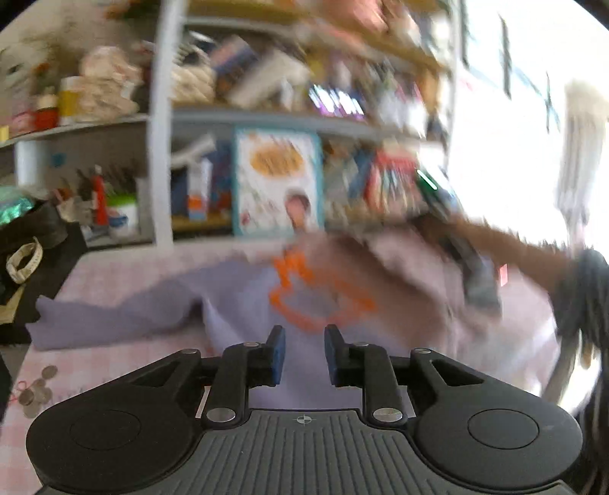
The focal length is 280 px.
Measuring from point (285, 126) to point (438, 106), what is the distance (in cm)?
59.1

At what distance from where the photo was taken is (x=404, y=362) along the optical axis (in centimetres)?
9.1

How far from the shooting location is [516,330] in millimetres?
367

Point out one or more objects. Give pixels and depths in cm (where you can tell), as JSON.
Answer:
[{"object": "lavender shirt", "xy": [236, 305], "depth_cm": 37.9}, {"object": "pink checked tablecloth", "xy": [114, 267], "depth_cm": 46.6}, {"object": "black bag", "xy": [34, 236]}]

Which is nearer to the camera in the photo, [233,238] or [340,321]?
[340,321]

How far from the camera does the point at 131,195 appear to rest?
62.2 cm

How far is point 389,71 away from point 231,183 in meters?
0.566

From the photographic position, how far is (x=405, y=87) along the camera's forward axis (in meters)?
0.807

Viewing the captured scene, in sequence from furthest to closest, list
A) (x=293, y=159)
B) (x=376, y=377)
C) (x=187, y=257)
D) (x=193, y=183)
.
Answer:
(x=293, y=159) > (x=193, y=183) > (x=187, y=257) > (x=376, y=377)

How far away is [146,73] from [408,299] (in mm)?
742

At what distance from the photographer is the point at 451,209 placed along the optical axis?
409mm

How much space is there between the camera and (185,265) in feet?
1.676

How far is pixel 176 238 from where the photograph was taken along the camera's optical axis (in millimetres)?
641

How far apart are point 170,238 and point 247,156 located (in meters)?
0.273

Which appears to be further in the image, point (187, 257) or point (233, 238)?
point (233, 238)

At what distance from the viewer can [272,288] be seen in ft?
1.413

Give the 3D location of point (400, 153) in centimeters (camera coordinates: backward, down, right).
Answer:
(-90.1, -37.7, 32.9)

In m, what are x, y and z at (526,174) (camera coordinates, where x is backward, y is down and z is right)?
(-1.650, -0.682, 1.733)
